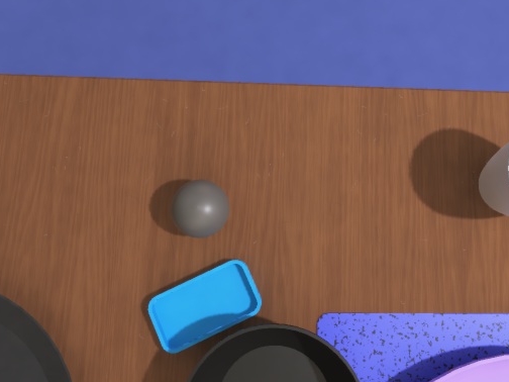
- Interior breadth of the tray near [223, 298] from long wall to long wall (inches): 1.4
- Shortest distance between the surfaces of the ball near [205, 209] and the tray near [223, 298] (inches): 0.9
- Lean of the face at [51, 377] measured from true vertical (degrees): 60
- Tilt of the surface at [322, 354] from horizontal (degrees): 58
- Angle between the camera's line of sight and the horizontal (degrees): 84
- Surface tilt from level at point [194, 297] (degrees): 0
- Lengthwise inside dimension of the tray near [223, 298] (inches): 2.7
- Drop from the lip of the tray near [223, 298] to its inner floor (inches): 0.3
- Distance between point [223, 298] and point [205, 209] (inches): 2.9
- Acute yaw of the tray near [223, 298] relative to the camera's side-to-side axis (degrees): 25
